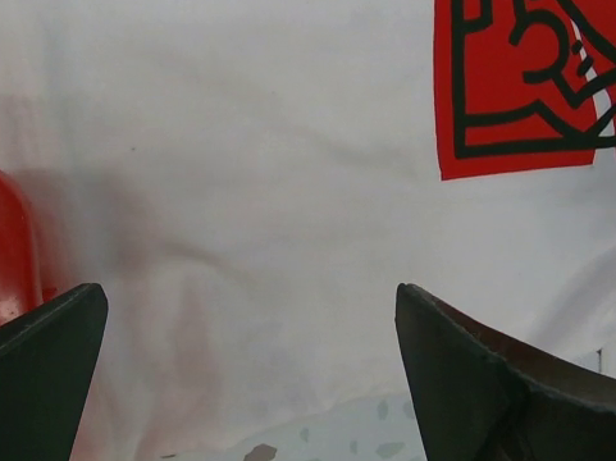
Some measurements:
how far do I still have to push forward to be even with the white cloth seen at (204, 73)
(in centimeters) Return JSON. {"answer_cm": 12.1}
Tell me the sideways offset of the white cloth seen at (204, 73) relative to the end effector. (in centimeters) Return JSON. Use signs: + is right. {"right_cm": -2.4}
